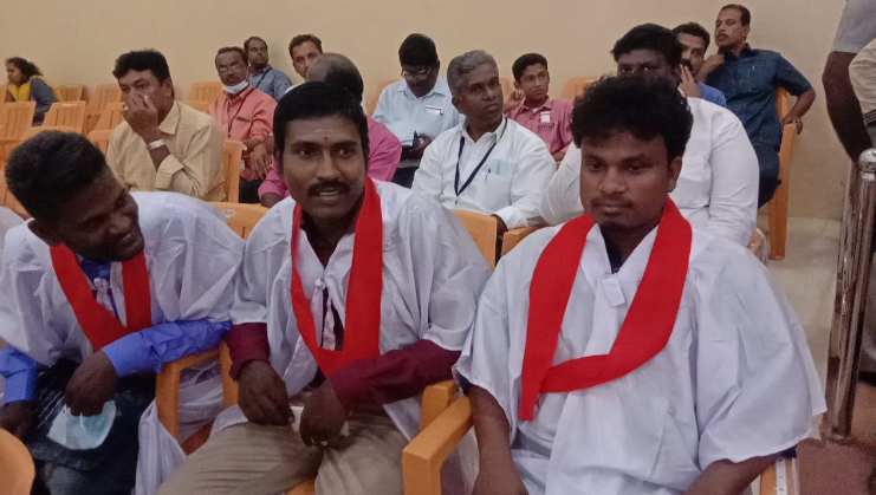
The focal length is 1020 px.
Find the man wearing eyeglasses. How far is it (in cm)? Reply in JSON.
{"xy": [416, 104], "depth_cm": 389.1}
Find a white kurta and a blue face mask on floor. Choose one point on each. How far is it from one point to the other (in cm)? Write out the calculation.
White kurta: pixel (406, 301), depth ~ 186.9 cm
Blue face mask on floor: pixel (83, 428), depth ~ 187.6 cm
Gap in the image plane ~ 63.7 cm
Depth gap = 187.6 - 186.9 = 0.7 cm
Total distance = sqrt(gap in the image plane**2 + depth gap**2) = sqrt(63.7**2 + 0.7**2) = 63.7 cm
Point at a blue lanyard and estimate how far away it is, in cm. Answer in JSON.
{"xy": [477, 168], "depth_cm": 297.7}
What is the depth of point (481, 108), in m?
2.98
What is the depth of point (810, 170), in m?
4.47
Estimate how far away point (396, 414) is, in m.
1.83
